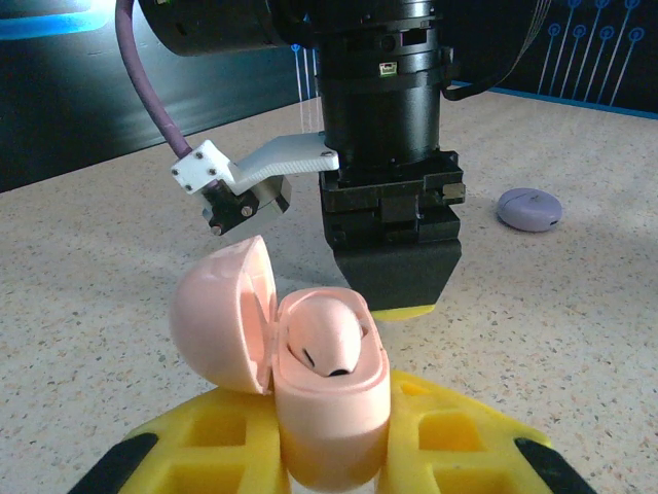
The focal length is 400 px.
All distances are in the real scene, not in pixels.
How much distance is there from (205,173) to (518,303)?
0.209 m

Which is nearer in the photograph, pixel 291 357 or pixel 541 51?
pixel 291 357

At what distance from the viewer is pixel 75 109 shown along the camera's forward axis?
457 mm

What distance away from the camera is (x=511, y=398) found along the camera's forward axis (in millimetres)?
204

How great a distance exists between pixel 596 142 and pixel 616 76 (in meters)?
0.200

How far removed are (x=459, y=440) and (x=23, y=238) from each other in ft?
1.361

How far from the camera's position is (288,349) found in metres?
0.070

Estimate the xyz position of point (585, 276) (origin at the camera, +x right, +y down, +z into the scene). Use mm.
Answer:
(180, 21, 278)

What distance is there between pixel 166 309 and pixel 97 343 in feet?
0.147

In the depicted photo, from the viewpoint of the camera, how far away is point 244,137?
1.767 feet

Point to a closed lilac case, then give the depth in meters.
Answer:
[529,209], 0.319 meters

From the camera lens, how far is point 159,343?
0.810 feet

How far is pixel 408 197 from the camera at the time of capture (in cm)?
16.6

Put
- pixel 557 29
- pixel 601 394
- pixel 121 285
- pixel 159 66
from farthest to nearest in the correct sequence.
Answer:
pixel 557 29 → pixel 159 66 → pixel 121 285 → pixel 601 394

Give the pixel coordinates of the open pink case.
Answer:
(334,407)

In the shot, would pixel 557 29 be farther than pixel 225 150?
Yes

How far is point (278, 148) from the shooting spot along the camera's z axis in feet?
0.664

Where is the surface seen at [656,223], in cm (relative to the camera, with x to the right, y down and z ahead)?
(27.0, -1.9, 32.7)

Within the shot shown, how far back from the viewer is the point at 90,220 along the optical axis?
0.375 metres
